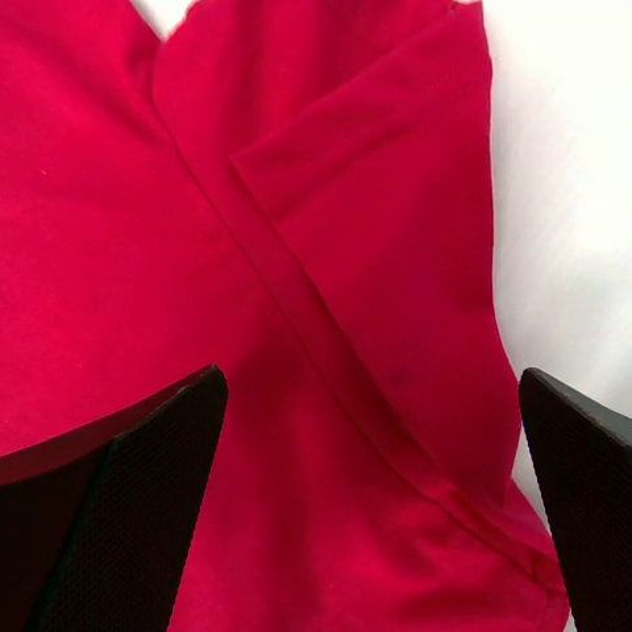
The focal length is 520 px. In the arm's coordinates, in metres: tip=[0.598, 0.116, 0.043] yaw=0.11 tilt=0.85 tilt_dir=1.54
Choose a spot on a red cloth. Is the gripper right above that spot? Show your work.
Red cloth: at (252, 194)
Where the gripper would land: (361, 369)
Error right in the image ≈ -0.034 m
Error up in the image ≈ 0.055 m
Image right, in the arm's axes = (cos(yaw), sin(yaw)) = (cos(0.11), sin(0.11)) = (0.994, 0.110)
Image up, in the arm's axes = (-sin(yaw), cos(yaw)) = (-0.110, 0.994)
Move = error right × image right + error up × image up = -0.034 × (0.994, 0.110) + 0.055 × (-0.110, 0.994) = (-0.040, 0.051) m
Goal = tip + move = (0.598, 0.116) + (-0.040, 0.051) = (0.558, 0.167) m
Length of the move = √((-0.040)² + 0.051²) = 0.065 m
Lined up (within 0.02 m)? 0.065 ≥ 0.02, so no
